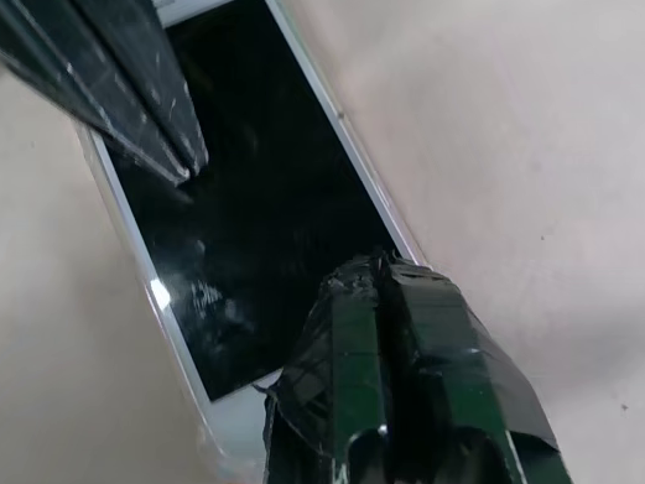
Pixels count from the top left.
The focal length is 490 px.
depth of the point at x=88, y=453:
10.2 centimetres.
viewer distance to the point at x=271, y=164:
11.3 centimetres.
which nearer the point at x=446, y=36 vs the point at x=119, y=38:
The point at x=119, y=38.
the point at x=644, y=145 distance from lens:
11.7 centimetres.
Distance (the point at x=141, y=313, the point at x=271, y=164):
4.5 centimetres.
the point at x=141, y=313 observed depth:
10.8 centimetres.
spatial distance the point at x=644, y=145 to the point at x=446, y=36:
5.6 centimetres.
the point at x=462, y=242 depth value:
11.2 centimetres.
